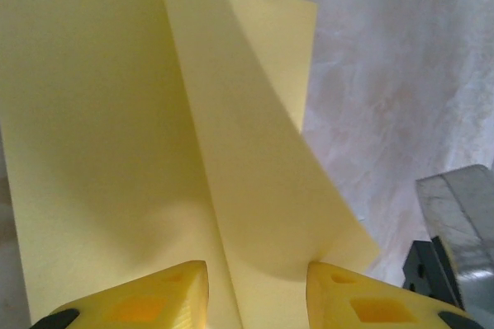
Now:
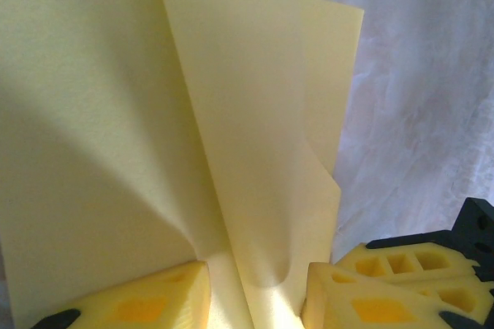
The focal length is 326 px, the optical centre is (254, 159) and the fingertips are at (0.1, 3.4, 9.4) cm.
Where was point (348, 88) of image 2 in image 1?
[308, 72]
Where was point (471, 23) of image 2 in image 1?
[433, 26]
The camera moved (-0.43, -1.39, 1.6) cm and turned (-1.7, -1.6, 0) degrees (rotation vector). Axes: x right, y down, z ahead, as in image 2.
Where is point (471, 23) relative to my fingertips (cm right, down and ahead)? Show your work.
Same point in image 1: (433, 26)
Lens distortion: small
Corrected for the turn = (433, 26) rotated by (1.7, 1.6, 0) degrees = (447, 12)
Shift in x = 447 - 471 = -24 px
Pixels from centre = 447 - 254 = 193 px
Depth = (focal length * move right - pixels from centre * move ahead) / shift = (326 * (-0.43) - 193 * 1.6) / (-24) = (-140.18 - 308.8) / (-24) = -448.98 / (-24) = 18.7 cm
Right of the camera: about 12.6 cm
Down from the camera: about -7.9 cm
Offset = (right, down, depth) - fingertips = (12.6, -7.9, 18.7) - (0.1, 3.4, 9.4) = (12.5, -11.3, 9.3) cm
Between the fingers? no
